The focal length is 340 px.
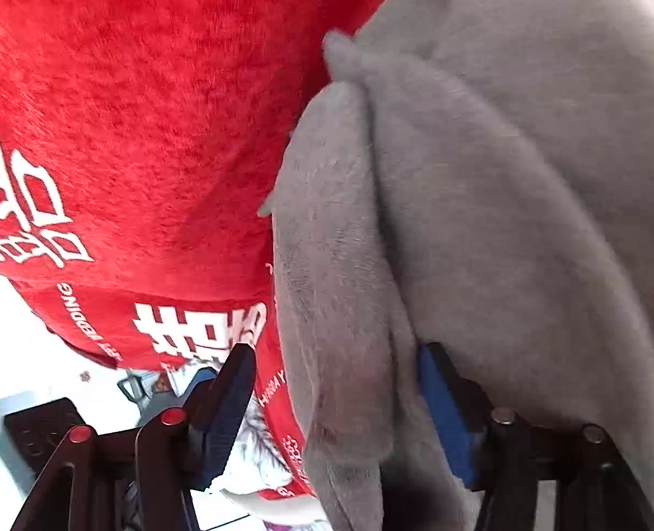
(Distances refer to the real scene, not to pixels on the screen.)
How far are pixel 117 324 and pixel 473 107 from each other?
747 millimetres

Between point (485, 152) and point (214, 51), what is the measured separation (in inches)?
5.68

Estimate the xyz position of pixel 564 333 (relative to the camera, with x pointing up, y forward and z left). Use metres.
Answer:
(-0.019, 0.075, -0.066)

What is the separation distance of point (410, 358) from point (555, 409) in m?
0.054

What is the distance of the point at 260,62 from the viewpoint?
0.533 feet

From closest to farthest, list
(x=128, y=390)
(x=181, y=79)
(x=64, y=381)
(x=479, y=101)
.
(x=479, y=101)
(x=181, y=79)
(x=128, y=390)
(x=64, y=381)

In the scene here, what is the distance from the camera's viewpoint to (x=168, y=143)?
7.64 inches

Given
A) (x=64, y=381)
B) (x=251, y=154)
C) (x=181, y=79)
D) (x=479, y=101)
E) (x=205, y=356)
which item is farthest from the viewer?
(x=64, y=381)

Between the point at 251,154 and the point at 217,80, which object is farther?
the point at 251,154

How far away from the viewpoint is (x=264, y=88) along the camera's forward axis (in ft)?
0.596

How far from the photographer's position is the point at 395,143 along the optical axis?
125 mm

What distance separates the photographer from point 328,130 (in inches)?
5.64

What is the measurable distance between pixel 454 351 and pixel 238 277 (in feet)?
1.227

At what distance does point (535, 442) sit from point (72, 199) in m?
0.335

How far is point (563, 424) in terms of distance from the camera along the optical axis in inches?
2.88

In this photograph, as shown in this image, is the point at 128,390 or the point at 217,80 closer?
the point at 217,80

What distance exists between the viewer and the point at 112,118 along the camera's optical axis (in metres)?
0.165

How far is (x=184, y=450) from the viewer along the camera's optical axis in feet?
0.237

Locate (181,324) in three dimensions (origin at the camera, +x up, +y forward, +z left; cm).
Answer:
(-11.9, 63.6, 29.6)

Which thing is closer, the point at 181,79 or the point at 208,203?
the point at 181,79

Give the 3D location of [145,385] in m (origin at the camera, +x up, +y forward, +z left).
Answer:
(-0.641, 1.542, 0.978)

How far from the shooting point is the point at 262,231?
0.349 meters

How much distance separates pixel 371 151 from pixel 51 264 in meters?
0.450
